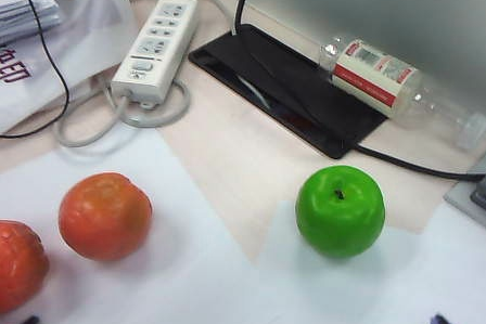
Query: With the gripper fingers opening to 3 cm, is the plastic bottle too wide to fit between them? Return a boolean.
Result: true
Query: Which direction, right or left, gets the plastic bottle over to the power strip?
Result: left
